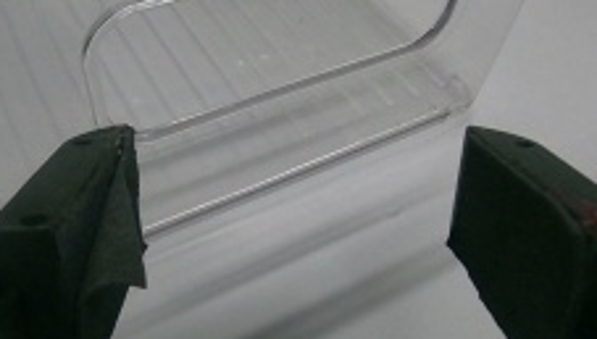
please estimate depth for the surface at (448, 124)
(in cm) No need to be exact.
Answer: Somewhere near 18cm.
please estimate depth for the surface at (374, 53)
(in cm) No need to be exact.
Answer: Somewhere near 20cm.
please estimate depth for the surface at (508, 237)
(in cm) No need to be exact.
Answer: Somewhere near 9cm.
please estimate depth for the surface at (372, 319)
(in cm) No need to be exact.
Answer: Somewhere near 14cm.
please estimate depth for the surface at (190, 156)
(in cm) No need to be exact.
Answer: Somewhere near 16cm.
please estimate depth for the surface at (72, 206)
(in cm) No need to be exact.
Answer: Somewhere near 7cm.
